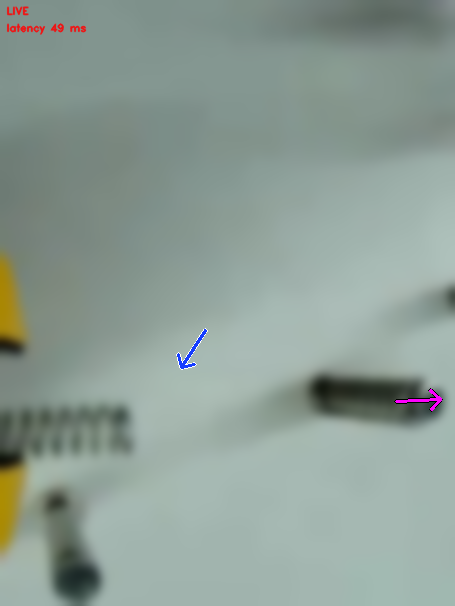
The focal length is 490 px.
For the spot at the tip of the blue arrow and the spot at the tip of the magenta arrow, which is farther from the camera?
The spot at the tip of the blue arrow.
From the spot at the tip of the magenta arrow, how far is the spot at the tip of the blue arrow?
86 mm.
